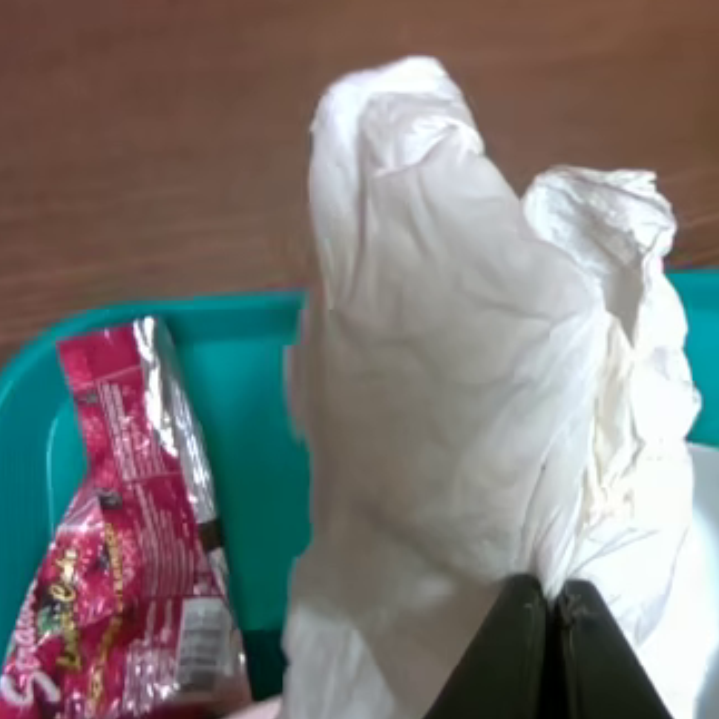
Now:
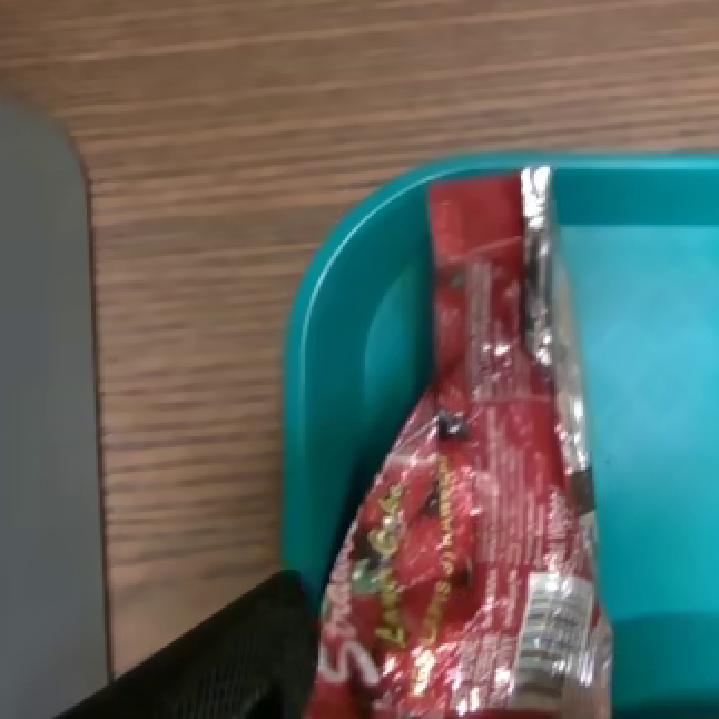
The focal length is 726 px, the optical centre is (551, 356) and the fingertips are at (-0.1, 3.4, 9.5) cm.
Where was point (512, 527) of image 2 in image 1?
[170, 568]
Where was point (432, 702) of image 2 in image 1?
[106, 707]
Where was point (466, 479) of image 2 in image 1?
[129, 538]
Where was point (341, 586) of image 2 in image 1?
[27, 630]
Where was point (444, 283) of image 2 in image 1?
[81, 402]
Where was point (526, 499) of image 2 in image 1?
[178, 547]
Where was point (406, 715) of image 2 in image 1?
out of view
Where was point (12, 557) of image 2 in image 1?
out of view
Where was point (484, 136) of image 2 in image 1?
[141, 284]
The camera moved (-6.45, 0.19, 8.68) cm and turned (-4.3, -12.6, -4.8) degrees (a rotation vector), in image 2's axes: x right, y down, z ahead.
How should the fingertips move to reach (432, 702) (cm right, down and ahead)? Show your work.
Same point in image 1: (106, 707)
Lens distortion: small
Without the rotation = (106, 707) rotated by (4.3, 12.6, 4.8) degrees = (290, 584)
Parallax in x = 290 − 432 = -142 px
Pixels from centre = 290 − 551 = -261 px
Depth = (focal length × move right − pixels from centre × move ahead) / parallax = (726 × (-6.45) − (-261) × 8.68) / (-142) = (-4682.7 − (-2265.48)) / (-142) = -2417.22 / (-142) = 17.0 cm
Right of the camera = (x − centre x) × depth / focal length = (432 − 551) × 17.0 / 726 = -2.8 cm
Down from the camera = (y − centre y) × depth / focal length = (702 − 356) × 17.0 / 726 = 8.1 cm
Offset = (right, down, depth) − fingertips = (-2.8, 8.1, 17.0) − (-0.1, 3.4, 9.5) = (-2.7, 4.7, 7.5) cm
Would the fingertips close on that exact spot? no
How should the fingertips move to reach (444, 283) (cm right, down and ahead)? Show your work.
Same point in image 1: (81, 402)
Lens distortion: small
Without the rotation = (81, 402) rotated by (4.3, 12.6, 4.8) degrees = (282, 316)
Parallax in x = 282 − 444 = -162 px
Pixels from centre = 282 − 551 = -269 px
Depth = (focal length × move right − pixels from centre × move ahead) / parallax = (726 × (-6.45) − (-269) × 8.68) / (-162) = (-4682.7 − (-2334.92)) / (-162) = -2347.78 / (-162) = 14.5 cm
Right of the camera = (x − centre x) × depth / focal length = (444 − 551) × 14.5 / 726 = -2.1 cm
Down from the camera = (y − centre y) × depth / focal length = (283 − 356) × 14.5 / 726 = -1.5 cm
Offset = (right, down, depth) − fingertips = (-2.1, -1.5, 14.5) − (-0.1, 3.4, 9.5) = (-2.0, -4.9, 5.0) cm
Would the fingertips close on that exact spot? no
